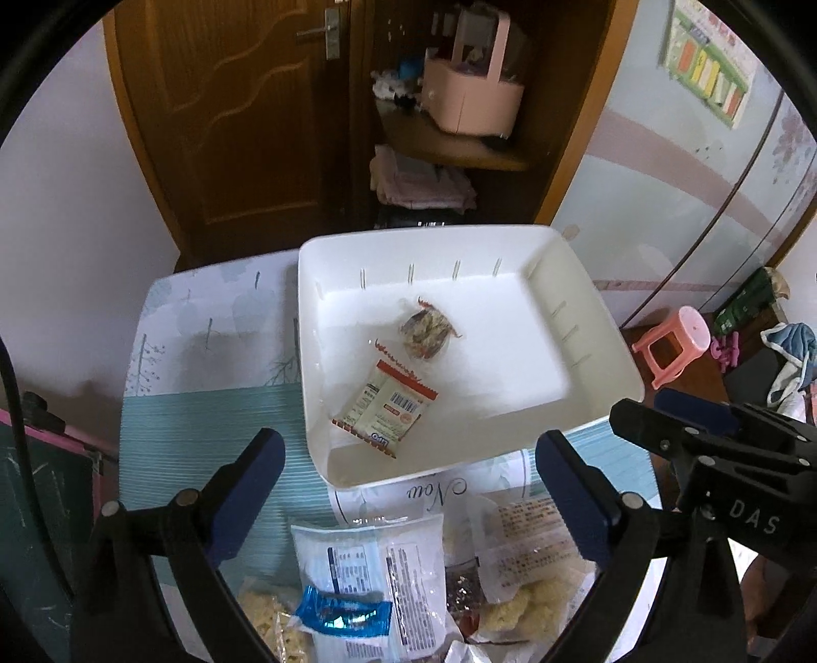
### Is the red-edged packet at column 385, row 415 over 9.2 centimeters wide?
No

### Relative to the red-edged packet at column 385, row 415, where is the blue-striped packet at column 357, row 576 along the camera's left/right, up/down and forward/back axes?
Left: 2.0 centimeters; down: 11.8 centimeters; back: 9.6 centimeters

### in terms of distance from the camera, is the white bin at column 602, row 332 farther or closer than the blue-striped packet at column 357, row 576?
Farther

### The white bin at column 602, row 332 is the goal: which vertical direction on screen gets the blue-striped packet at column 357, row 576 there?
Up

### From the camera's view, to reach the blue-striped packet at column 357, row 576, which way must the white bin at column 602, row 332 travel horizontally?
Left

